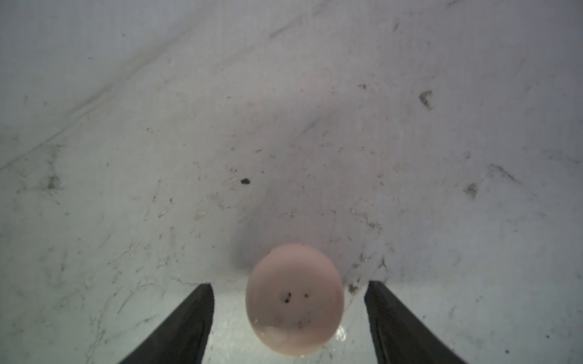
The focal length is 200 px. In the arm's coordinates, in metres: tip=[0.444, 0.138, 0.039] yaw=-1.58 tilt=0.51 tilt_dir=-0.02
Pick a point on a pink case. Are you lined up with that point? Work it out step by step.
Pink case: at (295, 299)
Spot straight below the gripper: (289, 294)
Offset right in the picture ≈ 0.003 m
Offset up in the picture ≈ 0.002 m
Picture right, in the arm's axes = (cos(yaw), sin(yaw)) = (cos(-1.58), sin(-1.58)) = (-0.009, -1.000)
Picture up, in the arm's axes = (-sin(yaw), cos(yaw)) = (1.000, -0.009)
Move = offset right × picture right + offset up × picture up = 0.003 × (-0.009, -1.000) + 0.002 × (1.000, -0.009) = (0.002, -0.003) m
Target = tip + move = (0.444, 0.138) + (0.002, -0.003) = (0.446, 0.135) m
Distance to move = √(0.002² + (-0.003)²) = 0.004 m
Lined up (within 0.02 m)? 0.004 < 0.02, so yes
